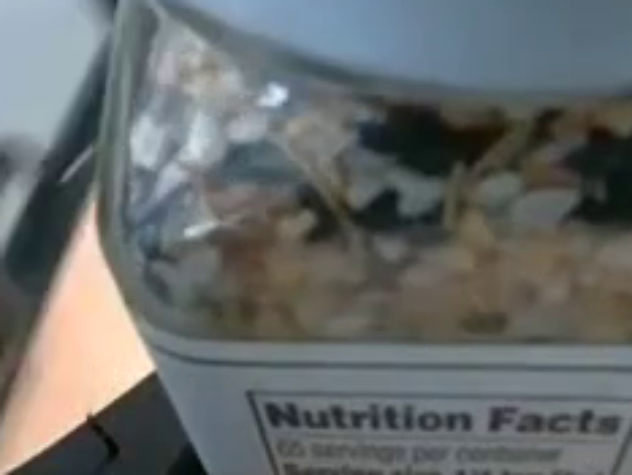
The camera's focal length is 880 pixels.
Q1. Estimate depth: the surface at (77, 438).
A1. About 3 in.

Q2. The surface at (438, 147) and the surface at (85, 378): which is further from the camera?
A2. The surface at (85, 378).

Q3. does the surface at (608, 422) sit further than 3.9 in away from the lens
(yes/no)
A3. No.

Q4. Does the camera see the surface at (183, 468) at a greater distance than the surface at (484, 63)? (yes/no)
A4. Yes.

Q5. Can you measure the surface at (183, 468) to the surface at (101, 370)?
A5. About 6 in.

